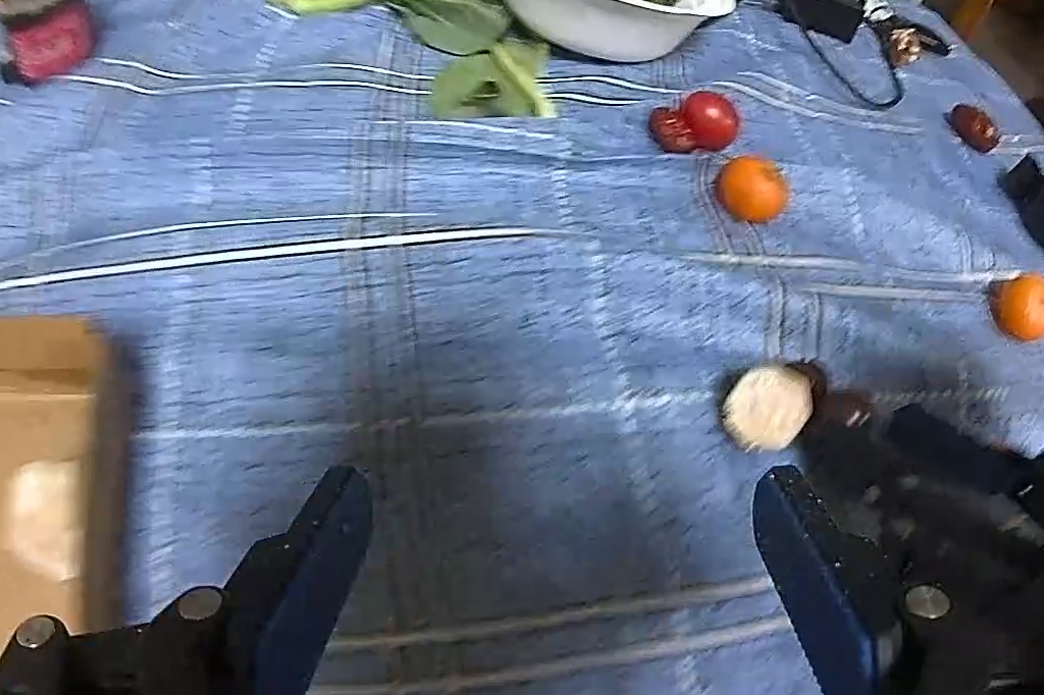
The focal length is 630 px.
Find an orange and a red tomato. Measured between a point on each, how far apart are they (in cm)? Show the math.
Orange: at (749, 188), depth ≈ 26.7 cm
Red tomato: at (710, 114), depth ≈ 29.2 cm
Offset in the image plane ≈ 4.3 cm
Depth offset = 29.2 - 26.7 = 2.5 cm
Total distance = sqrt(offset in the image plane^2 + depth offset^2) = sqrt(4.3^2 + 2.5^2) = 5.0 cm
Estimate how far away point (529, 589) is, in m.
0.17
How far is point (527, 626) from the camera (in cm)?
16.1
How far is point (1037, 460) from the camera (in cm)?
17.2
